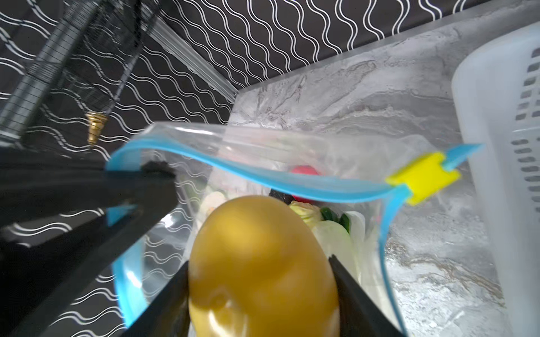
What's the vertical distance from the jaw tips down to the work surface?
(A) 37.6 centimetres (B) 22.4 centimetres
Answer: (B)
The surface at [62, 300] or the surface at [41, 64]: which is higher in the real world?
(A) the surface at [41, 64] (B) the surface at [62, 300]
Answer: (A)
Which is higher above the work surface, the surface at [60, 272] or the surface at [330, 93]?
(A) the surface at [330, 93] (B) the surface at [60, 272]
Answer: (B)
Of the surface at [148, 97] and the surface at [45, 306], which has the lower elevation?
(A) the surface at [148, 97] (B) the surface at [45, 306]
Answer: (A)
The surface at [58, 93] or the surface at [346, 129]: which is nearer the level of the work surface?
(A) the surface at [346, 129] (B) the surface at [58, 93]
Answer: (A)
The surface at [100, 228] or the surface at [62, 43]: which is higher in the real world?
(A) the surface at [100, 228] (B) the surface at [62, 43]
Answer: (B)
